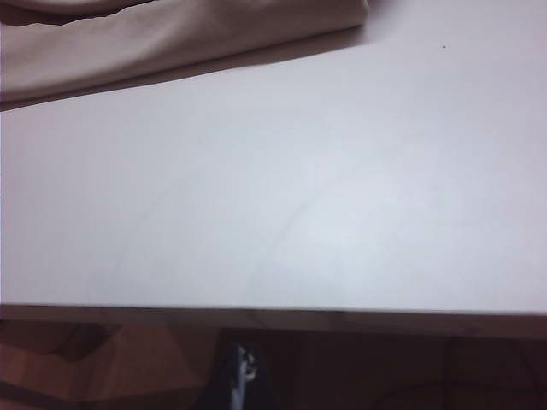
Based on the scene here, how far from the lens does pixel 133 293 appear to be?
20.4 cm

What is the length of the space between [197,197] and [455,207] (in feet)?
0.46

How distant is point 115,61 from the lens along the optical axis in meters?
0.35

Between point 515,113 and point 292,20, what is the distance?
16.6 centimetres

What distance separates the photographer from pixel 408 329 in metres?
0.17

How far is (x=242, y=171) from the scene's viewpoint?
236mm

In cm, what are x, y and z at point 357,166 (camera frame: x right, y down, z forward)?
(4.3, -2.1, 21.2)

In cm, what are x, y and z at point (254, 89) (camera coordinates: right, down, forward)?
(-1.8, -8.4, 28.5)

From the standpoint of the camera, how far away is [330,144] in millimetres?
228

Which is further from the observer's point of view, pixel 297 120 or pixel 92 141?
pixel 92 141

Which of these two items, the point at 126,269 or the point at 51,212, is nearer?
the point at 126,269

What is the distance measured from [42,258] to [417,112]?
0.796 ft

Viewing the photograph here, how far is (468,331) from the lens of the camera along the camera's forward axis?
158 mm

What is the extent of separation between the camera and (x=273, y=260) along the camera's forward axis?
0.19m

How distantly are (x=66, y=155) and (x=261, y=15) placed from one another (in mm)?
185

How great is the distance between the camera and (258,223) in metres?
0.21

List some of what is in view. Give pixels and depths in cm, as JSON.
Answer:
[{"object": "shirt", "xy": [171, 38], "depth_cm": 32.0}]

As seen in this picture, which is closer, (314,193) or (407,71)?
(314,193)
